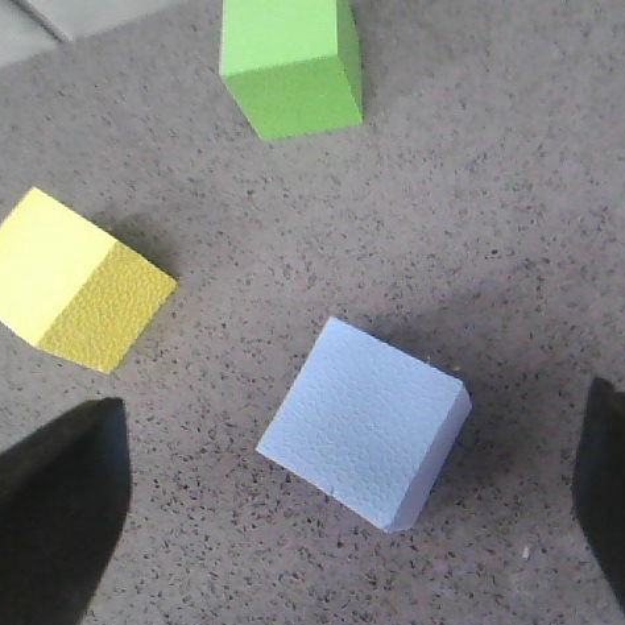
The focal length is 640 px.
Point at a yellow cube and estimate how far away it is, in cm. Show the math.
Position in the image: (67, 286)
Edge pixels: (25, 339), (103, 231)
Span in pixels = √((103 − 25)² + (339 − 231)²) = 133 px
Real span ≈ 5.8 cm
Distance from the camera = focal length × real span / span in pixels = 640 × 5.8 / 133 = 27.9 cm
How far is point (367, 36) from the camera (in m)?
0.380
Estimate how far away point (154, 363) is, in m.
0.337
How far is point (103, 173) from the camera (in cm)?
38.7
